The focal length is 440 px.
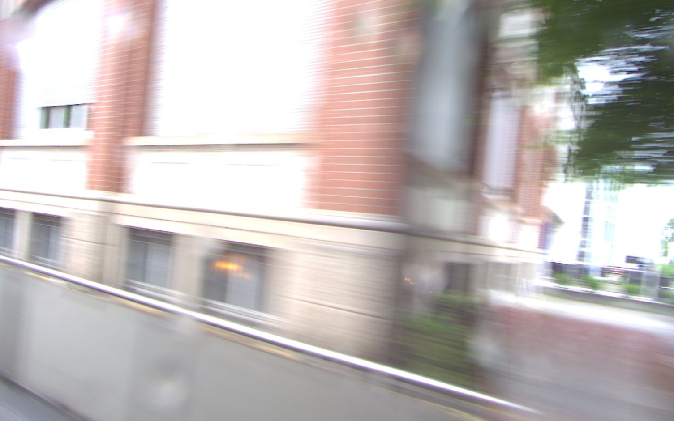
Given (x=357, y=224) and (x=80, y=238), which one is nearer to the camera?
(x=357, y=224)

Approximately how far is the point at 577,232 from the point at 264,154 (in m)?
24.1

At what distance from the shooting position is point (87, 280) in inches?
256

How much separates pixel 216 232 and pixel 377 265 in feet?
7.50

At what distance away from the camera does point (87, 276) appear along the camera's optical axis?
6496mm

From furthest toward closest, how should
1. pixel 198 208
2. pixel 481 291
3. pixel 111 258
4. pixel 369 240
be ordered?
pixel 481 291 → pixel 111 258 → pixel 198 208 → pixel 369 240

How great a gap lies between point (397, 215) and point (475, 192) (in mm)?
3329

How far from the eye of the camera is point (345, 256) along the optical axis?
13.8ft

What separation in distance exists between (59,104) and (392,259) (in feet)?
24.1

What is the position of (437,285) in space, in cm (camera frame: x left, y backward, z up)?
(-141, -609, -101)

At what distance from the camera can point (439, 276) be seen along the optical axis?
607 centimetres

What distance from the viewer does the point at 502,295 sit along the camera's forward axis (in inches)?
333

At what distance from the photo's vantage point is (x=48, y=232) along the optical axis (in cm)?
775

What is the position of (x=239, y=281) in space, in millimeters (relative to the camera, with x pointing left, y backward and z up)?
(1161, -5275, -820)

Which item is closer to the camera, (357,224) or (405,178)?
(357,224)

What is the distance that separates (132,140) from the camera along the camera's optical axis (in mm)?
6601

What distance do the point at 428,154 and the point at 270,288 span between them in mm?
2781

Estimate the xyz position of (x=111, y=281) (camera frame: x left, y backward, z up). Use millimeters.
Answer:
(3287, -6459, -1001)

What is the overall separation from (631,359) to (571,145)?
72.6 inches

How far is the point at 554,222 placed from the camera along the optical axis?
2355 centimetres

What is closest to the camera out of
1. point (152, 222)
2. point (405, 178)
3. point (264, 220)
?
point (405, 178)

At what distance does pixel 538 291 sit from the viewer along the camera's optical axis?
13489 mm

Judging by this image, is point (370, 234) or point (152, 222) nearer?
point (370, 234)
